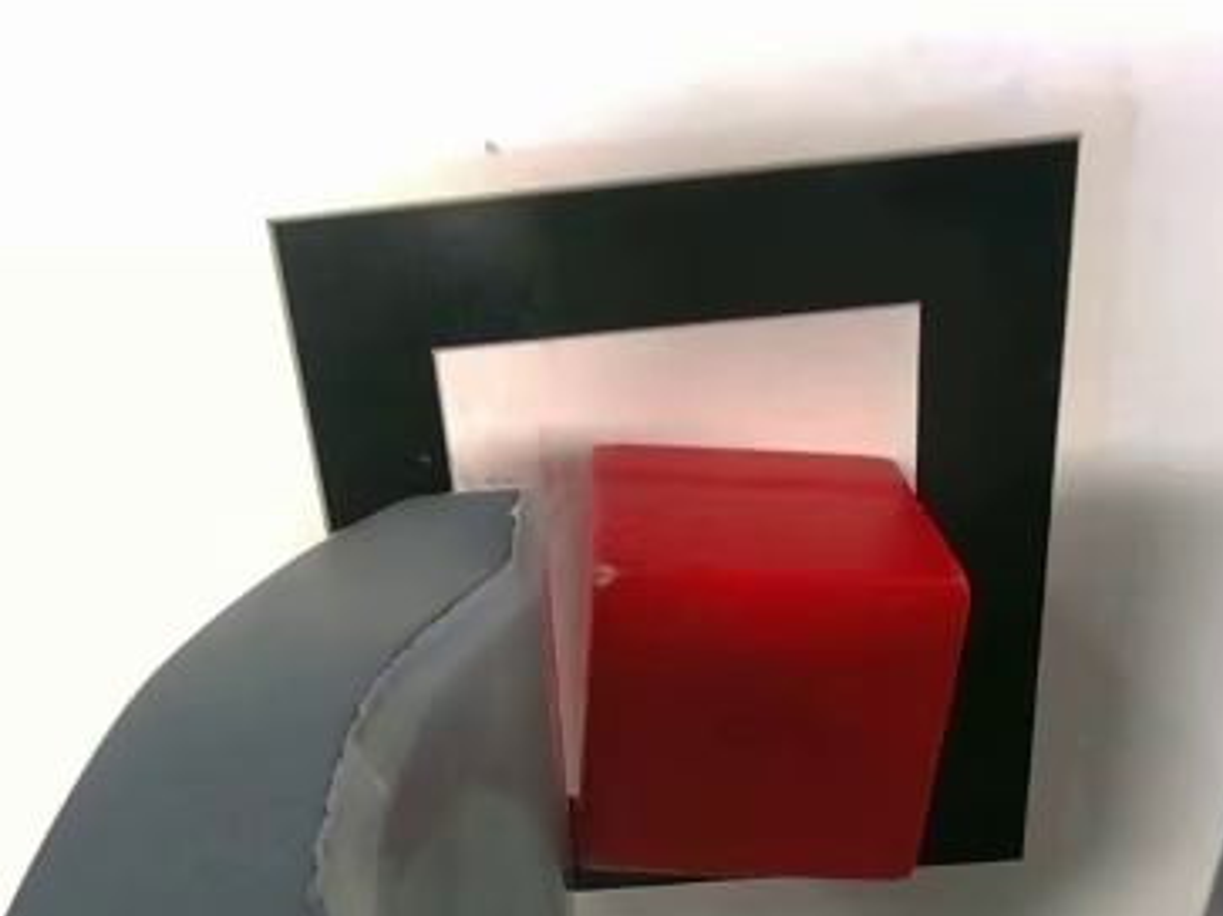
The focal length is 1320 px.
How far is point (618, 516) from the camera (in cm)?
15.4
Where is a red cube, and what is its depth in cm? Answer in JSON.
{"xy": [776, 597], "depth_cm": 14.2}
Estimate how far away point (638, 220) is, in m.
0.161
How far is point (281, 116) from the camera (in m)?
0.157
